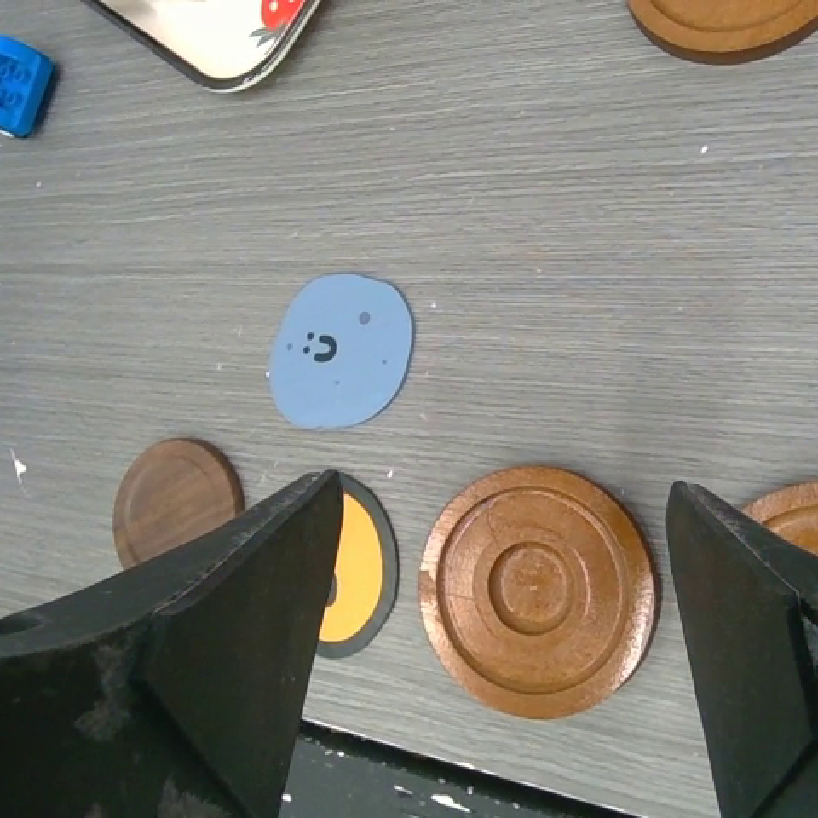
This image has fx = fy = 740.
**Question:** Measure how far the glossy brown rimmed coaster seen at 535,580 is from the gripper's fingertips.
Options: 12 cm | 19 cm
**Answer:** 19 cm

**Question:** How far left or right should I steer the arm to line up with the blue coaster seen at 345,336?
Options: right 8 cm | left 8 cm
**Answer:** left 8 cm

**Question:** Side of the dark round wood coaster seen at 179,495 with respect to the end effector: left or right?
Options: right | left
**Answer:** left

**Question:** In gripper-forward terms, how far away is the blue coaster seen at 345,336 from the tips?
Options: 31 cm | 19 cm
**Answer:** 19 cm

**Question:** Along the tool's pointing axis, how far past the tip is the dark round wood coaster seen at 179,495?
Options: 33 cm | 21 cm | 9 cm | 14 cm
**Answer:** 14 cm

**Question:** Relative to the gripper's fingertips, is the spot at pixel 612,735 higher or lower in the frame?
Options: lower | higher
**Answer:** lower

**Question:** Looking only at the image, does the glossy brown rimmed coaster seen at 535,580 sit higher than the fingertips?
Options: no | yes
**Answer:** no

